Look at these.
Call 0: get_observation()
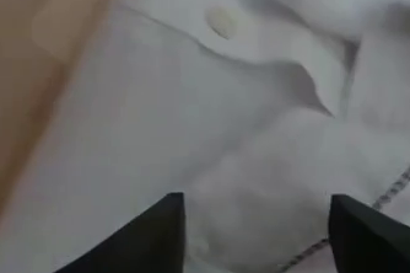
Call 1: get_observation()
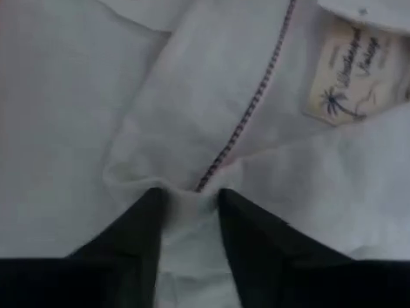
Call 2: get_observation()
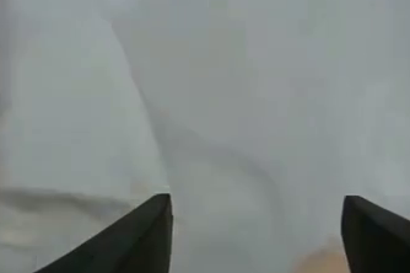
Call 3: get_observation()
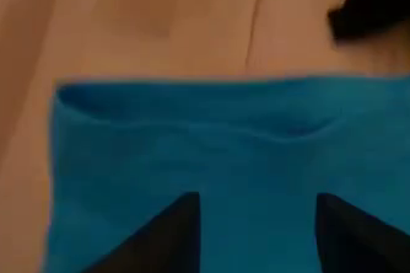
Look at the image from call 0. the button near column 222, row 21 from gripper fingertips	8.9cm
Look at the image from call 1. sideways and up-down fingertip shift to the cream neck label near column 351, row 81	6.3cm right and 4.4cm up
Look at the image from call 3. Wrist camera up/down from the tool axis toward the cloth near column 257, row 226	down
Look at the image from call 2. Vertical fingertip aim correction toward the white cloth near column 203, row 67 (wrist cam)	up
